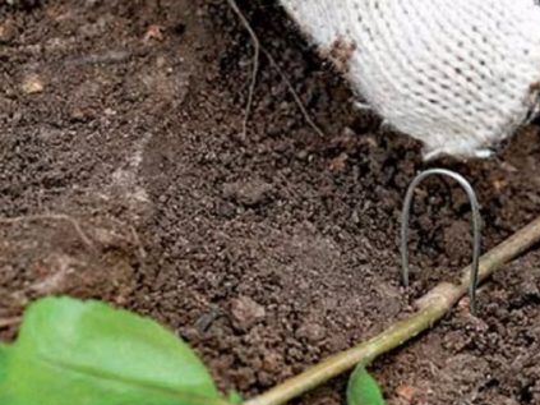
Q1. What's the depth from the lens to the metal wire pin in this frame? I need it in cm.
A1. 65 centimetres

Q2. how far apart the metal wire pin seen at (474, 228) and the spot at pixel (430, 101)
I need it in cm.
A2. 5 centimetres

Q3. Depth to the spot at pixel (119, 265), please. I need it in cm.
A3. 60 centimetres

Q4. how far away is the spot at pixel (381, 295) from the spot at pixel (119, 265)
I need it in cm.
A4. 9 centimetres

